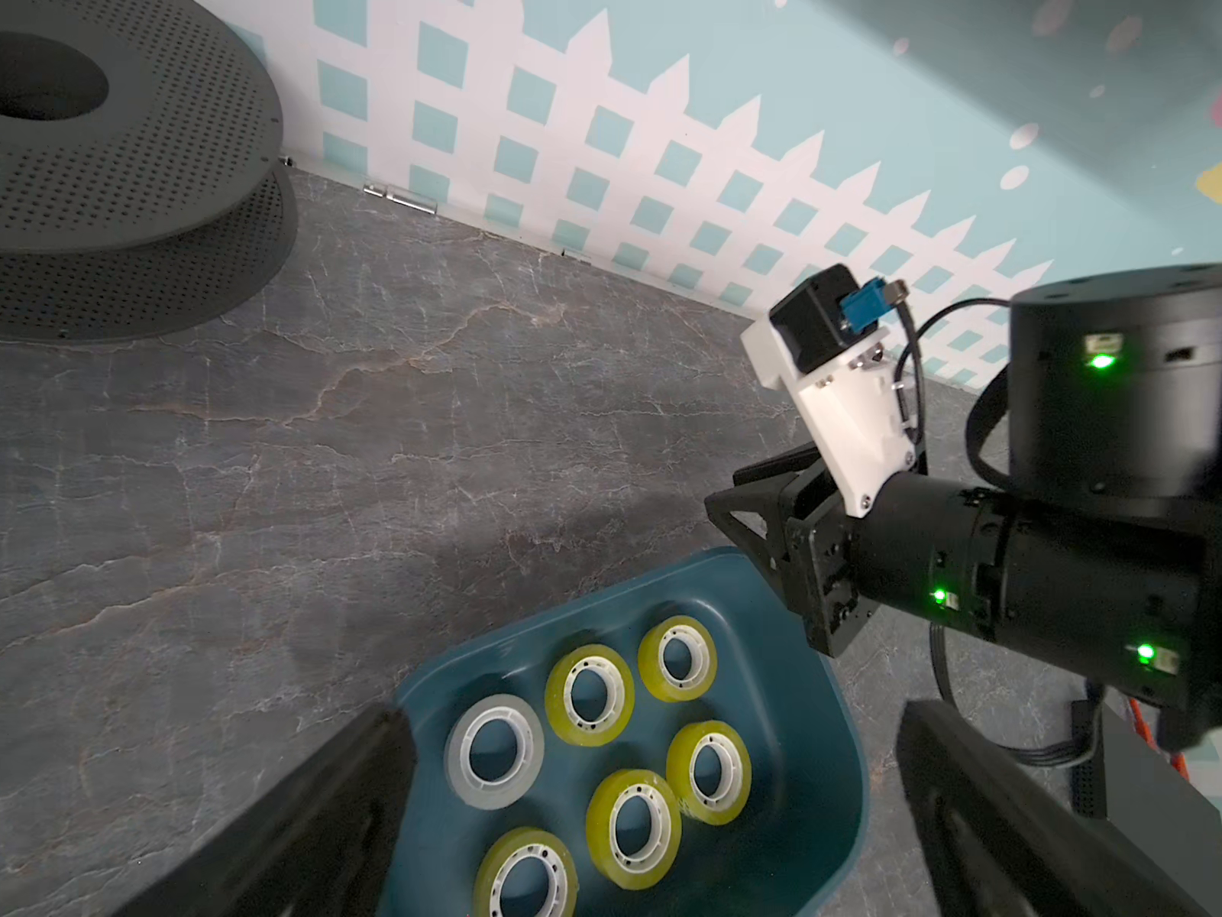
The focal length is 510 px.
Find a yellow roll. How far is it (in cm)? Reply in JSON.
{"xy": [597, 660], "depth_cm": 29.6}
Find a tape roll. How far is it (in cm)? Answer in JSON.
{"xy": [638, 867], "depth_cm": 26.2}
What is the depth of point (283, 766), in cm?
23.3
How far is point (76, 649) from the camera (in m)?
0.22
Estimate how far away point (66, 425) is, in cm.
24.8
